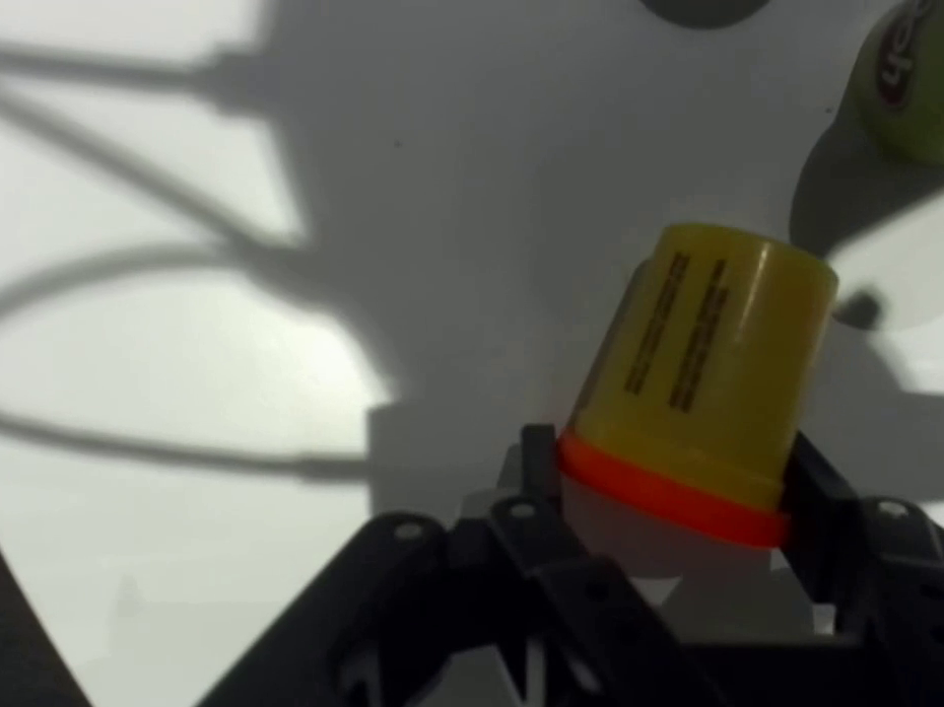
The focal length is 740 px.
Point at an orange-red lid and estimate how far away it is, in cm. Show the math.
Pixel: (706, 513)
Edge pixels: (558, 452), (784, 540)
Span in pixels = √((784 - 558)² + (540 - 452)²) = 243 px
Real span ≈ 4.6 cm
Depth = focal length × real span / span in pixels = 740 × 4.6 / 243 = 14.0 cm
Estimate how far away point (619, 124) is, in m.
0.170
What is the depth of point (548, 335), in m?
0.179
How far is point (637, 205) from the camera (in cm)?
17.5
